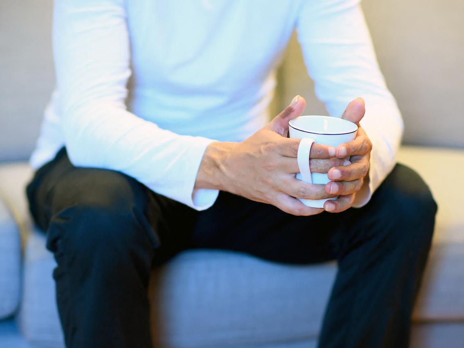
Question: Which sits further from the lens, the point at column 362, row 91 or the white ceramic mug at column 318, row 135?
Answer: I think the point at column 362, row 91.

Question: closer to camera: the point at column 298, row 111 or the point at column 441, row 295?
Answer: The point at column 298, row 111.

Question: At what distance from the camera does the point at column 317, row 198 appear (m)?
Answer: Looks like 1.028 m.

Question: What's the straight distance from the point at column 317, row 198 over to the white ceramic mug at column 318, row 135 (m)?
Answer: My estimate is 0.081 m.

